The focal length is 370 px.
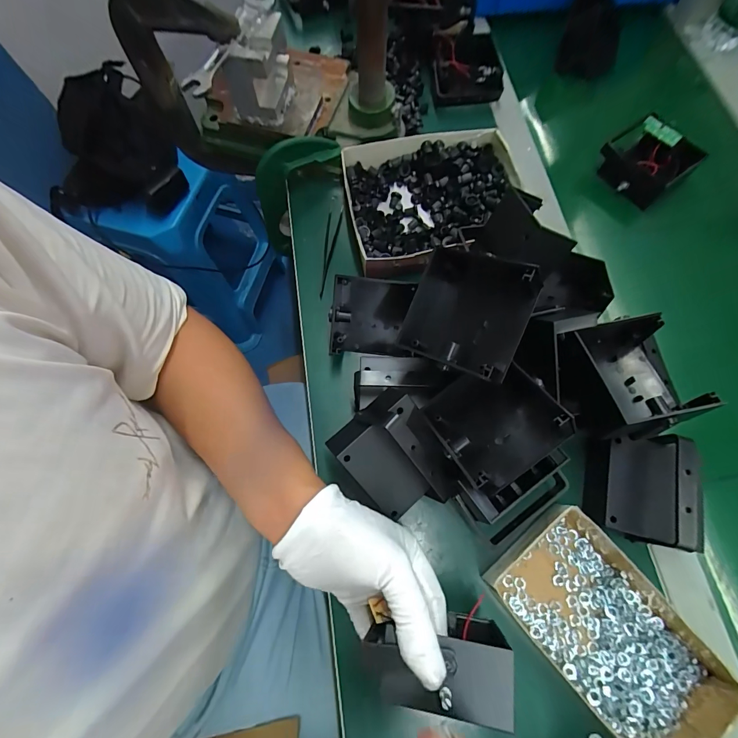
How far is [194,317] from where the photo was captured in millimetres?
359

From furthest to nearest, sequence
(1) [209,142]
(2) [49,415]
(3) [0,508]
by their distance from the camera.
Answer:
1. (1) [209,142]
2. (2) [49,415]
3. (3) [0,508]

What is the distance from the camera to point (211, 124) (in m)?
0.47

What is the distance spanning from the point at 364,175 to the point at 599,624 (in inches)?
20.85

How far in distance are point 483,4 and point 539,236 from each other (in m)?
0.47

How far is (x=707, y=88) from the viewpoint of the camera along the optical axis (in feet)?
1.90

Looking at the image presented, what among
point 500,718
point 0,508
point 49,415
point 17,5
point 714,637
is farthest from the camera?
point 17,5

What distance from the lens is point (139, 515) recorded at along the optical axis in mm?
218

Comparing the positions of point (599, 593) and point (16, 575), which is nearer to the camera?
point (16, 575)

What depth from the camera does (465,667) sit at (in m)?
0.23

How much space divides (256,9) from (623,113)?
2.003 ft

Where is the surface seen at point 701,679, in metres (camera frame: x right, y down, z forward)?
(0.273, 0.255, 0.301)

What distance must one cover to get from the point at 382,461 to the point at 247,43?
1.504 feet

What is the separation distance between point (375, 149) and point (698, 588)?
0.56 m

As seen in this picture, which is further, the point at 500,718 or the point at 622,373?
the point at 622,373

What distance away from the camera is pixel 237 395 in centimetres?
33.2

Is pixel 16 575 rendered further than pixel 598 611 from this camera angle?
No

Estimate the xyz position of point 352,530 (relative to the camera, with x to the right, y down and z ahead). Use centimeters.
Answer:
(-1.1, 11.0, 24.9)

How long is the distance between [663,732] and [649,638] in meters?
0.06

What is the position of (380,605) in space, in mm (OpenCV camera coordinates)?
(9, 185, 286)

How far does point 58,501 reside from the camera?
168 millimetres

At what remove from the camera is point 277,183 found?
0.46 meters

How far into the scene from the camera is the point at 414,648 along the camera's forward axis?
0.22 metres
